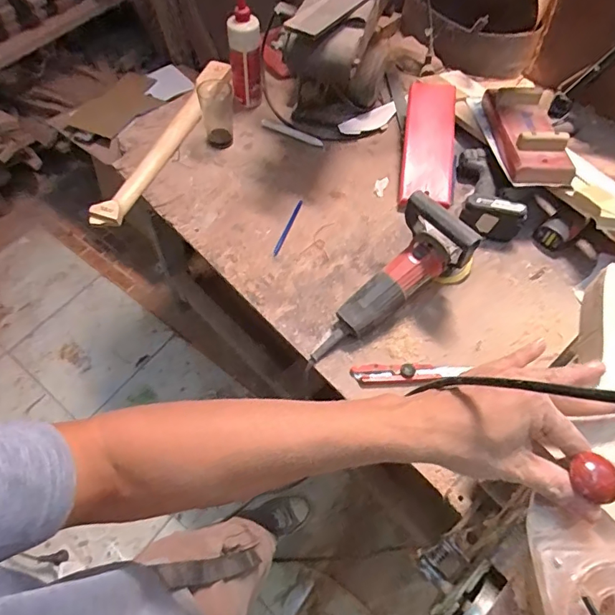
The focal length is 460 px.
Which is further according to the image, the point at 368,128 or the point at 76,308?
the point at 76,308

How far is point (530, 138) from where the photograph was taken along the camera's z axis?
0.790 m

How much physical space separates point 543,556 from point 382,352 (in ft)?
1.417

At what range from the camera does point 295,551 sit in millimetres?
1246

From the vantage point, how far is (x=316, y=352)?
740 mm

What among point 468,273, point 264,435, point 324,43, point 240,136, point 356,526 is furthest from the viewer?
point 356,526

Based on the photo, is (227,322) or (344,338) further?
(227,322)

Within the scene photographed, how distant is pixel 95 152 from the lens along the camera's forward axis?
4.841ft

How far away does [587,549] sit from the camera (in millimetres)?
330

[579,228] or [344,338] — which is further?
[579,228]

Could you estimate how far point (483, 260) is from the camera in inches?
33.04

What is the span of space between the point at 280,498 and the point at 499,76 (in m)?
1.202

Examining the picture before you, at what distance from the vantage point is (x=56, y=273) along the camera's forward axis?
1674 millimetres

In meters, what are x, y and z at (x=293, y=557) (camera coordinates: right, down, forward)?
(-0.037, 0.653, 1.231)

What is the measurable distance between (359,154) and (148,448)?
31.57 inches

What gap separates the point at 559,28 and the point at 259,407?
3.487 feet

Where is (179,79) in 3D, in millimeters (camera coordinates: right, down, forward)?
(-456, -813, 1604)

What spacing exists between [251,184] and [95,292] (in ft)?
3.134

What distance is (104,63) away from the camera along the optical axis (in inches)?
70.24

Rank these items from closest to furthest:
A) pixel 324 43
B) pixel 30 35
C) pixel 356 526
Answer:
pixel 324 43 < pixel 356 526 < pixel 30 35

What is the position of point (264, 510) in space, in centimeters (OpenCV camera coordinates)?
(-11.6, 54.0, 124.8)

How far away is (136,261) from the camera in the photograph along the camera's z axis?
177.3 cm

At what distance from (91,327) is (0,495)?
1.428m
